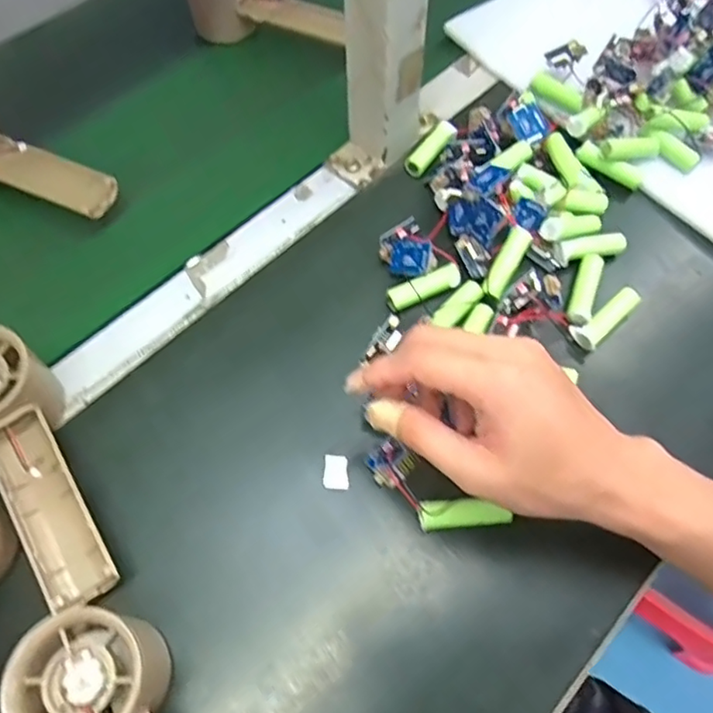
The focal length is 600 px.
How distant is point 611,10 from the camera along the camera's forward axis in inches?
23.22

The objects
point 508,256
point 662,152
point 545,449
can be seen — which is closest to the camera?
point 545,449

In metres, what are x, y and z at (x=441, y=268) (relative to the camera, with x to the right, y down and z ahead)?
(0.056, -0.058, 0.394)

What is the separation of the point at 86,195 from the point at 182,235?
0.07 meters

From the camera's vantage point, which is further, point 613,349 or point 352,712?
point 613,349

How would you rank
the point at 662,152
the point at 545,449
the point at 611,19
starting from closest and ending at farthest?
the point at 545,449
the point at 662,152
the point at 611,19

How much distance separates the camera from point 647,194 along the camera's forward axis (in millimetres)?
449

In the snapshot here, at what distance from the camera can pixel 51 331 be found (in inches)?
17.21

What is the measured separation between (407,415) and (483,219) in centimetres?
17.3

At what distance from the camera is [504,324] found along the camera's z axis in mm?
372

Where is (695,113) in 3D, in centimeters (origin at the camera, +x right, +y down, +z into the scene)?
(25.3, -18.1, 44.4)

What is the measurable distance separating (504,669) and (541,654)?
23 mm

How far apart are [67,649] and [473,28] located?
768 millimetres

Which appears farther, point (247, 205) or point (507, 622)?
point (247, 205)

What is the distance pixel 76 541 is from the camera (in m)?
0.31

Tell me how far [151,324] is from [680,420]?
1.208ft

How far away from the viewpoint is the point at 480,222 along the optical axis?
0.40 meters

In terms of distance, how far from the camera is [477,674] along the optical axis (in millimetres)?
343

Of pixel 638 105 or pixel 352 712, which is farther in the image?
pixel 638 105

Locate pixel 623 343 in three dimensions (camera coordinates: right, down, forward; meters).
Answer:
(0.189, -0.009, 0.422)

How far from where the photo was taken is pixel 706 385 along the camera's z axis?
398 millimetres

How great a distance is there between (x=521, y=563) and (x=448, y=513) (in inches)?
2.72

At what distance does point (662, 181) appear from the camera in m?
0.45
